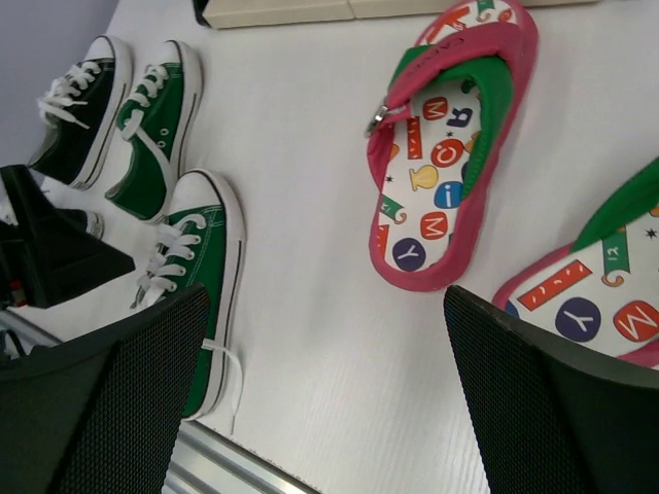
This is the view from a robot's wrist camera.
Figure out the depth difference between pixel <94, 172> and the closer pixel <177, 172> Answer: Estimated 3.8 inches.
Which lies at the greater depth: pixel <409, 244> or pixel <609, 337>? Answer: Pixel <409, 244> is the farther one.
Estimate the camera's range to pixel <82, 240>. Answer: The camera is 12.1 inches from pixel <82, 240>.
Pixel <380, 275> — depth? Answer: About 12.7 inches from the camera.
